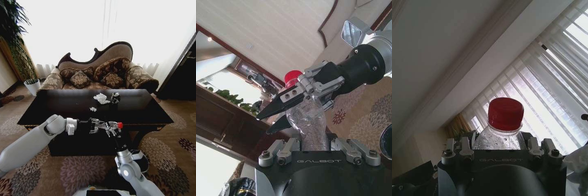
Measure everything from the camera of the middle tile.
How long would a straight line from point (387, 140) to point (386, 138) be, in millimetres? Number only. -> 10
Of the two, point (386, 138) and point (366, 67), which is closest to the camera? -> point (366, 67)
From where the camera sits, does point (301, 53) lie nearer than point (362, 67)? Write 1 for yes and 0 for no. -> 0
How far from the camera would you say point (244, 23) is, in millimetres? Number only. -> 2327
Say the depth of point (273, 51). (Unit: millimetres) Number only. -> 2482
